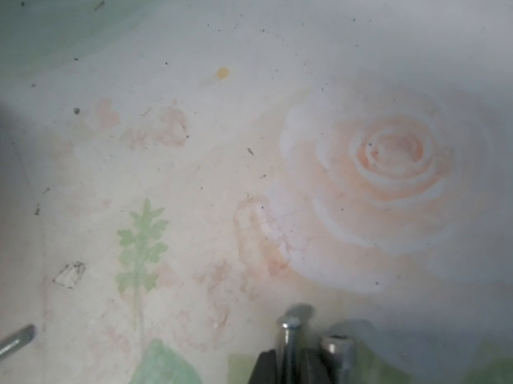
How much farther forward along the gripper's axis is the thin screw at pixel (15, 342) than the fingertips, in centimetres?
1.1 centimetres

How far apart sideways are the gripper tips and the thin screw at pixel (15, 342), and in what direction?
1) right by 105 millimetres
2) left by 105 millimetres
2) left by 105 millimetres

